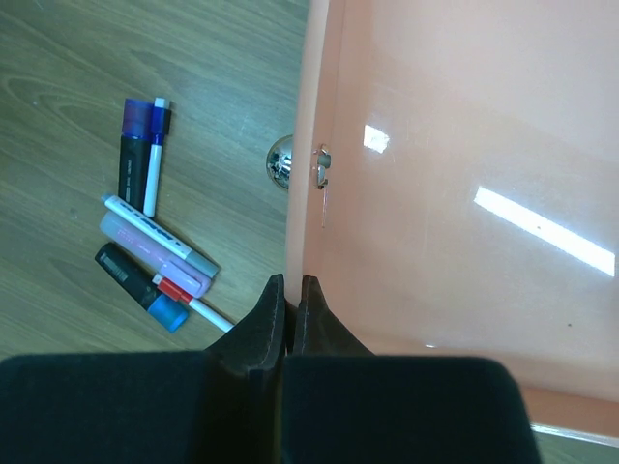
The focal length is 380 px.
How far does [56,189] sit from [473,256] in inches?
15.17

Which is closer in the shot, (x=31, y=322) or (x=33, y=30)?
(x=33, y=30)

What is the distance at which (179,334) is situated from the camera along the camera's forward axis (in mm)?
379

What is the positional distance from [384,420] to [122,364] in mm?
23

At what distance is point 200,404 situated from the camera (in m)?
0.037

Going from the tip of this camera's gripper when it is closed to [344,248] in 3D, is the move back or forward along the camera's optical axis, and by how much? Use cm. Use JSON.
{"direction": "forward", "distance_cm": 3.3}

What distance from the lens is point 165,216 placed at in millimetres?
363

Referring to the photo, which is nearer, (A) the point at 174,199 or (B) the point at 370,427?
(B) the point at 370,427

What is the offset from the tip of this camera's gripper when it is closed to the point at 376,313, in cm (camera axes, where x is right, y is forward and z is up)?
(3.8, 3.8, -2.0)

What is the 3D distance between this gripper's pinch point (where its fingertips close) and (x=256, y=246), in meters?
0.213

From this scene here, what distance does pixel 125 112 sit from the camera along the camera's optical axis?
33.9 centimetres

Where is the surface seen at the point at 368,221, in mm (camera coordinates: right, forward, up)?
(26, 179, 6)

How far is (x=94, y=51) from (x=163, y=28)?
7.1 cm

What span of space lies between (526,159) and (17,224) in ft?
1.477

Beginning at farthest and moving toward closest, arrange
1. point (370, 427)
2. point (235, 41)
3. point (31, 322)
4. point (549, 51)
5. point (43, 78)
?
point (31, 322) > point (43, 78) > point (235, 41) > point (549, 51) > point (370, 427)

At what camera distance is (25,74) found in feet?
1.176

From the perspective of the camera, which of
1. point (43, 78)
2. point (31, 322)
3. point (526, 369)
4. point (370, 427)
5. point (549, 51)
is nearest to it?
point (370, 427)

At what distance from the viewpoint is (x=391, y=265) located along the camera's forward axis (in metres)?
0.182

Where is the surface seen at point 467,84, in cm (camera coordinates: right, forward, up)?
(6.8, 16.5, 6.6)

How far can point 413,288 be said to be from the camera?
0.603 feet

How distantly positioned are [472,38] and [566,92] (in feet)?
0.156

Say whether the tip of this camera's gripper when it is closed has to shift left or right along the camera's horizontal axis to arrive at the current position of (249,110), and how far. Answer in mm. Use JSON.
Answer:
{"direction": "left", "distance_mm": 51}

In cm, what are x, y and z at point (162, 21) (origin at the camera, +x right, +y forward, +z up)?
(-13.5, 33.7, 19.1)

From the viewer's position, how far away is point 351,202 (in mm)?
178

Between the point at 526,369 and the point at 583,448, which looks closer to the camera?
the point at 526,369

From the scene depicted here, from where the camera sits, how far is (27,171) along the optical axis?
1.221ft

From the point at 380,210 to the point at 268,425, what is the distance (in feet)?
0.427
